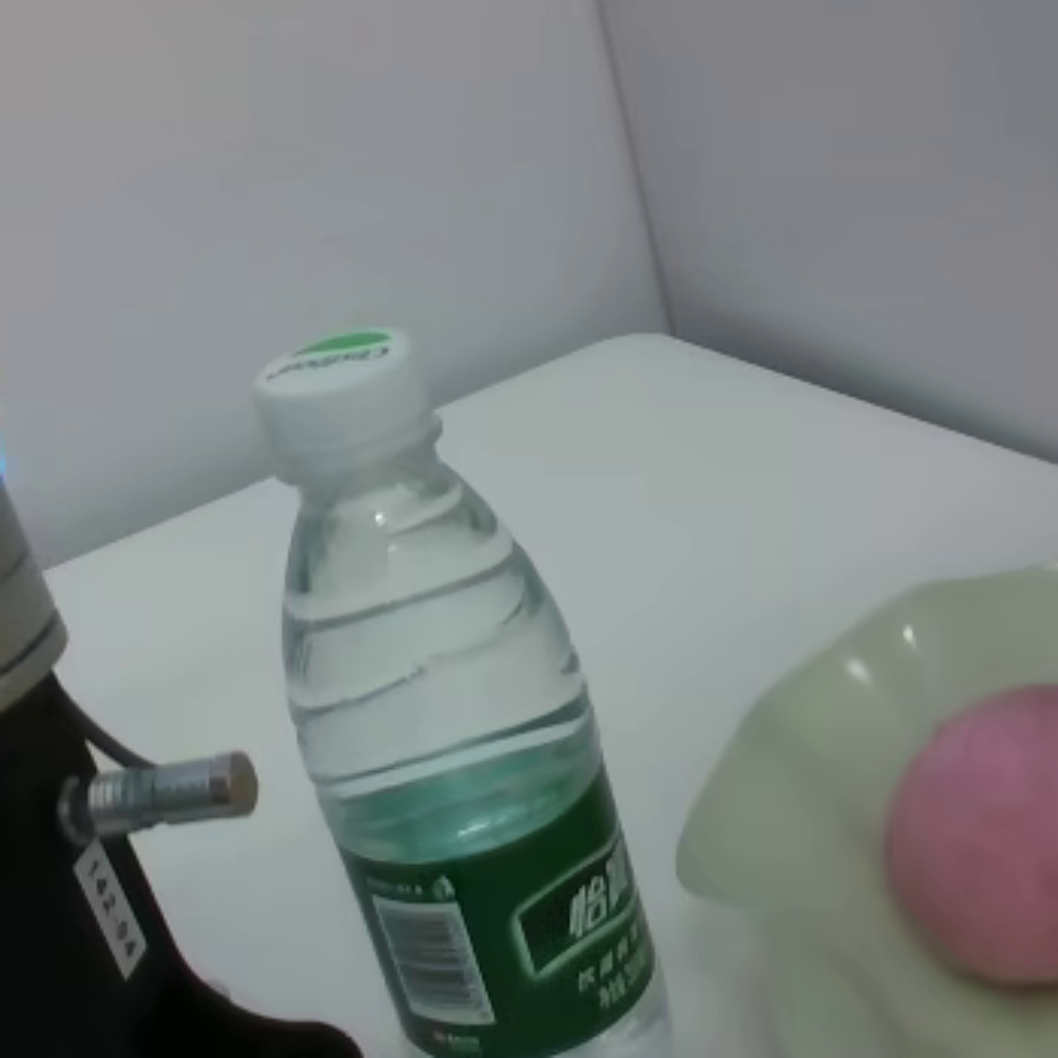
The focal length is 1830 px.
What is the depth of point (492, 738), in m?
0.358
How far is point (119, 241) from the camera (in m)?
0.795
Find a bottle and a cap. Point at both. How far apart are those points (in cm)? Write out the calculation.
Bottle: at (438, 701), depth ≈ 35.5 cm
Cap: at (344, 404), depth ≈ 33.3 cm
Offset across the image ≈ 5.7 cm
Depth offset = 35.5 - 33.3 = 2.2 cm
Total distance = √(offset across the image² + depth offset²) = √(5.7² + 2.2²) = 6.1 cm
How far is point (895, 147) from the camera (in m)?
0.669
